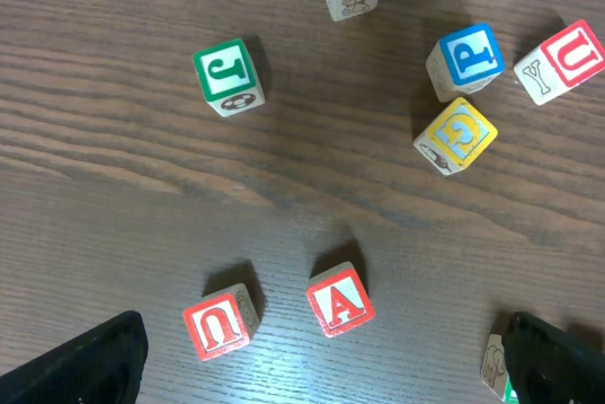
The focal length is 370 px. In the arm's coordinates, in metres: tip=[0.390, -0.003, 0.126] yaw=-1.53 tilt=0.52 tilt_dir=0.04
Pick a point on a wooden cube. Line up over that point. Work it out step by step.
Wooden cube: at (337, 304)
Where the gripper would land: (319, 276)
Offset right in the picture ≈ 0.010 m
Offset up in the picture ≈ -0.014 m
Picture right, in the arm's axes = (cos(yaw), sin(yaw)) = (cos(-1.53), sin(-1.53)) = (0.041, -0.999)
Picture up, in the arm's axes = (-sin(yaw), cos(yaw)) = (0.999, 0.041)
Move = offset right × picture right + offset up × picture up = 0.010 × (0.041, -0.999) + (-0.014) × (0.999, 0.041) = (-0.014, -0.011) m
Target = tip + move = (0.390, -0.003) + (-0.014, -0.011) = (0.376, -0.014) m
Length of the move = √((-0.014)² + (-0.011)²) = 0.018 m
Lined up to begin with (within 0.02 m)? 0.018 < 0.02, so yes
